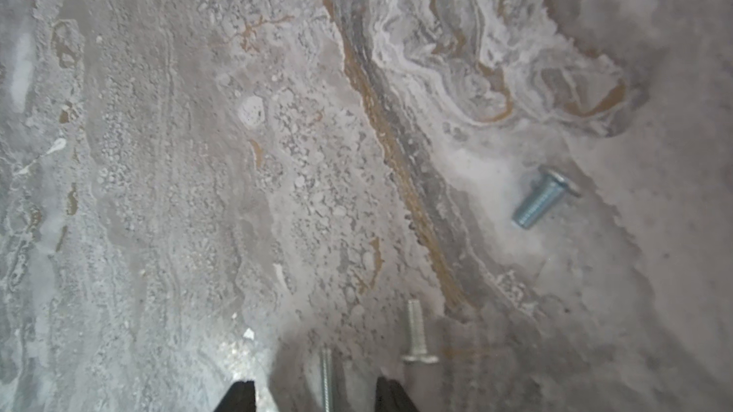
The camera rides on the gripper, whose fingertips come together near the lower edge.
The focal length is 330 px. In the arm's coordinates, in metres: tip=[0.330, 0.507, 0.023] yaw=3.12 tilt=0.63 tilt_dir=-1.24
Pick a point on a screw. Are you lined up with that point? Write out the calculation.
Screw: at (555, 185)
Where the gripper would land if lowered straight down: (324, 388)
Offset right in the picture ~ 0.065 m
Offset up in the picture ~ 0.055 m
Picture right, in the arm's axes = (cos(yaw), sin(yaw)) = (cos(3.12), sin(3.12)) = (-1.000, 0.022)
Picture up, in the arm's axes = (-sin(yaw), cos(yaw)) = (-0.022, -1.000)
Move = offset right * picture right + offset up * picture up = 0.065 * (-1.000, 0.022) + 0.055 * (-0.022, -1.000) = (-0.066, -0.054) m
New position = tip + move = (0.330, 0.507) + (-0.066, -0.054) = (0.264, 0.453) m
Distance to move = sqrt((-0.066)**2 + (-0.054)**2) = 0.085 m
Lined up (within 0.02 m)? 0.085 >= 0.02, so no
